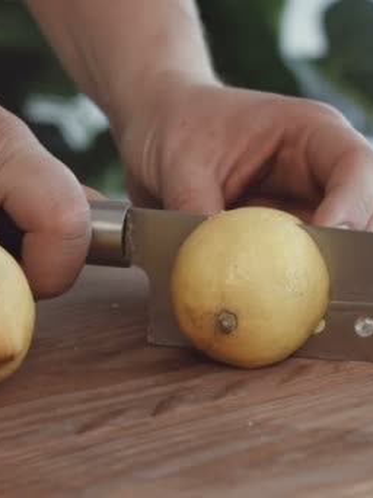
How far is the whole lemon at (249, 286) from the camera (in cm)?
51.7
